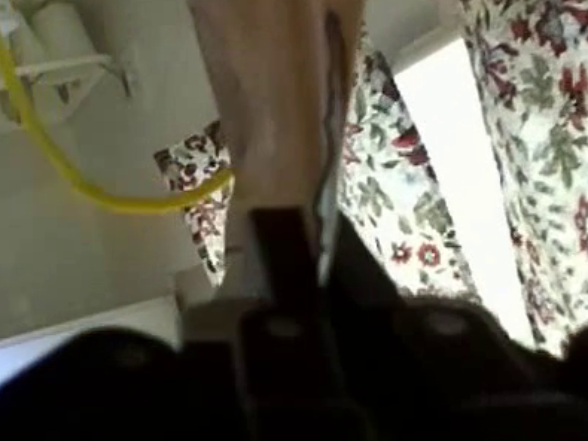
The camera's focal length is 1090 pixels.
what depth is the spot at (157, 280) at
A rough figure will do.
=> 162 centimeters
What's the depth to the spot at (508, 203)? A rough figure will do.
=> 79 centimeters
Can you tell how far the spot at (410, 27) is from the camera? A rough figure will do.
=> 85 centimeters
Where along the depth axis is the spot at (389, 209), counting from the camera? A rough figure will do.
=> 95 centimeters
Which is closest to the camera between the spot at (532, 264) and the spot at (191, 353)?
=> The spot at (191, 353)
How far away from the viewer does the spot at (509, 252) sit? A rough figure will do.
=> 83 centimeters
